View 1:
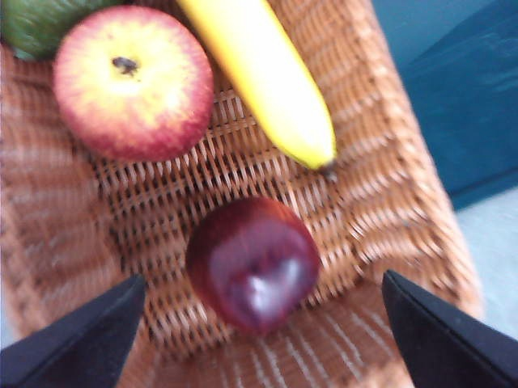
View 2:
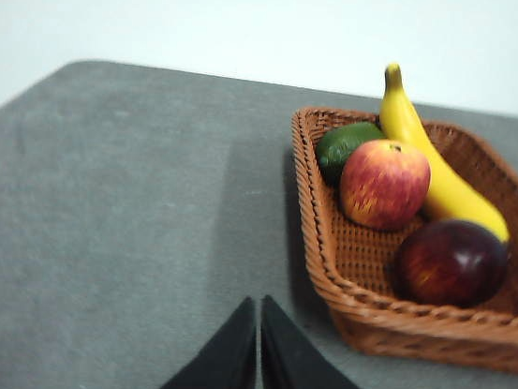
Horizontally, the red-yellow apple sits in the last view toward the right.
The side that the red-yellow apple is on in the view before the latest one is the left.
